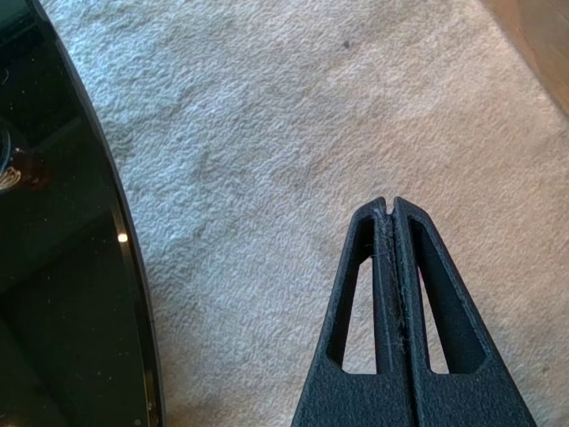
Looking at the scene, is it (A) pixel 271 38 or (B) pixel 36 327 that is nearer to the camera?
(B) pixel 36 327

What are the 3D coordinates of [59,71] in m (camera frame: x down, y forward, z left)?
(-0.062, 0.245, 0.098)

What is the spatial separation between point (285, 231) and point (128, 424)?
1.537ft

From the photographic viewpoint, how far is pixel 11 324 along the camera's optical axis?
9.11 inches

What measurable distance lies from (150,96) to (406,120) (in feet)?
1.128

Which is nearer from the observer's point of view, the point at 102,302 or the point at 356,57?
the point at 102,302

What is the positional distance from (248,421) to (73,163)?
0.500 m

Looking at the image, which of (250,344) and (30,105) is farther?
(250,344)

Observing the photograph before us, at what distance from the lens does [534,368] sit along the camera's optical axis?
2.018 ft

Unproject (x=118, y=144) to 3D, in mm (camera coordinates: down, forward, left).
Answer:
(-88, 712, 214)

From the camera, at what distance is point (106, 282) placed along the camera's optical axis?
0.228 meters

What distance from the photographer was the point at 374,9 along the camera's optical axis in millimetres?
709

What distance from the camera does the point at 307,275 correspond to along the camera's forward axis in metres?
0.666

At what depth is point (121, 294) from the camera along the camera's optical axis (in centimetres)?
22.7

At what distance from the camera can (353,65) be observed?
27.58 inches

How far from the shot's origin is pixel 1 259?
0.237 metres

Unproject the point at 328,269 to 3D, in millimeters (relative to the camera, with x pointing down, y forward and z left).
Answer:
(74, 663, -58)

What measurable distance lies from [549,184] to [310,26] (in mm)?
385

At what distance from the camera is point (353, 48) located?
704 mm

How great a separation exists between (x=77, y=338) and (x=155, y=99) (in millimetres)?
546

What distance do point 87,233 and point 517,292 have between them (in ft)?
1.845
